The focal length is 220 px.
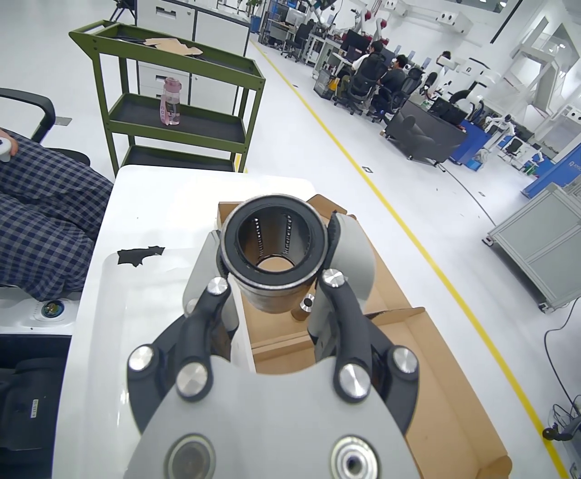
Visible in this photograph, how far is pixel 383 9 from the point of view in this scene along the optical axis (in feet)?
15.366

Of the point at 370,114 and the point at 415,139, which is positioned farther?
the point at 370,114

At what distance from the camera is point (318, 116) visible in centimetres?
303.6

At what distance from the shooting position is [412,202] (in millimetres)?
2196

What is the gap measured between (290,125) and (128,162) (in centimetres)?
185.5

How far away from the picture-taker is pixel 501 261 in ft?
6.608

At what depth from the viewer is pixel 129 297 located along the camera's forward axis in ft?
1.252

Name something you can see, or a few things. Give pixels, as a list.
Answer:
- bearing (273, 254)

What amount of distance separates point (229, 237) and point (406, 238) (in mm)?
1969

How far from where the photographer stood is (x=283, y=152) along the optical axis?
205.9 centimetres

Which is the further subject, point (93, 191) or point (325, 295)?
point (93, 191)

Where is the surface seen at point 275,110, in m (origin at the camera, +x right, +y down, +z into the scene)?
(-0.078, -1.504, 2.697)

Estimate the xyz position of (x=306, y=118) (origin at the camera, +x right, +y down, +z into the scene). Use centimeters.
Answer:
(31.8, -147.2, 282.0)

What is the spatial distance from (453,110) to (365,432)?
3.856m

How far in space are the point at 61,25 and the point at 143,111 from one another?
3.461 meters

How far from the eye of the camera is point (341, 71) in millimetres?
3744

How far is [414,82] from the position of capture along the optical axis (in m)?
3.301

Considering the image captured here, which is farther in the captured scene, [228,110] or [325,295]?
[228,110]
